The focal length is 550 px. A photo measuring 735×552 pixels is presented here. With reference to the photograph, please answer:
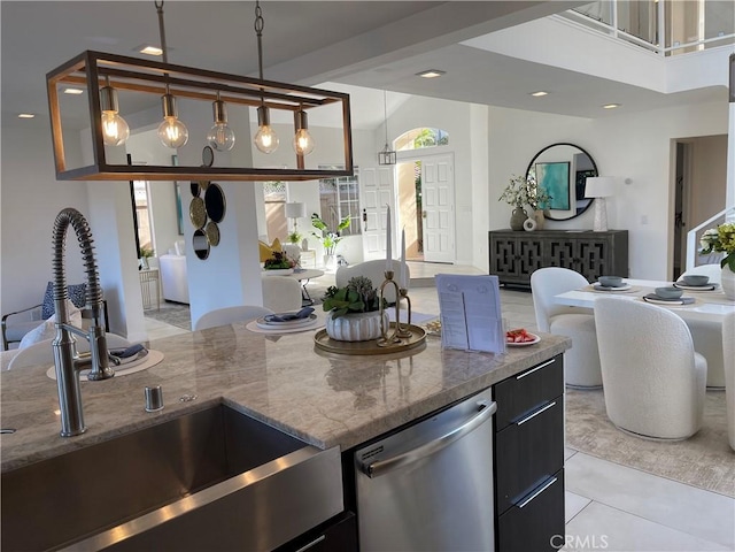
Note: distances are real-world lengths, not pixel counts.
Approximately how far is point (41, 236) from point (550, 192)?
6.84 metres

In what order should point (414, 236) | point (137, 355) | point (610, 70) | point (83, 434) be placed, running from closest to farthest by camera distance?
point (83, 434) < point (137, 355) < point (610, 70) < point (414, 236)

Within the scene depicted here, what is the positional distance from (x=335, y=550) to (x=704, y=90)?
666cm

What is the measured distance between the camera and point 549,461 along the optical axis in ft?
6.88

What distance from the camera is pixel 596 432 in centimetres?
337

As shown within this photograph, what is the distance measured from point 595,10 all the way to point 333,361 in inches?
185

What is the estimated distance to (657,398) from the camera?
3.13 meters

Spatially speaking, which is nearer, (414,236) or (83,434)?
(83,434)

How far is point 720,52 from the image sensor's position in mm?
5848

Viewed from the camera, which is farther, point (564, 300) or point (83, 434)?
point (564, 300)

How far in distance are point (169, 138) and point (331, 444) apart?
128cm

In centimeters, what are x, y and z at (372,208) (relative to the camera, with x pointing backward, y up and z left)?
(-1217, 149, -11)

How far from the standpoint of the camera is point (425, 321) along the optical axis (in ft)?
8.45

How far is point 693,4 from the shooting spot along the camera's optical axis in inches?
244

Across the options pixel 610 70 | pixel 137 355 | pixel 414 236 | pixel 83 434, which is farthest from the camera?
pixel 414 236

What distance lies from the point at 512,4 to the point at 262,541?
2576mm

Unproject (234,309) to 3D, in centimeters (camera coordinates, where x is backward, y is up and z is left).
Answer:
(-288, -18, 69)

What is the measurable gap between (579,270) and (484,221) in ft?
9.15

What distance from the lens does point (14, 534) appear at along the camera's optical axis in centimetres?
128

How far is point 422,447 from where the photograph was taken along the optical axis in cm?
154

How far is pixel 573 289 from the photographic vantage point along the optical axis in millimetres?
4375

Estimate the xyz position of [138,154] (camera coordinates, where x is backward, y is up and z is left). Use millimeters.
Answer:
(-9109, 2008, 3798)

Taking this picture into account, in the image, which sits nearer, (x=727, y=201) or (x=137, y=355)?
(x=137, y=355)
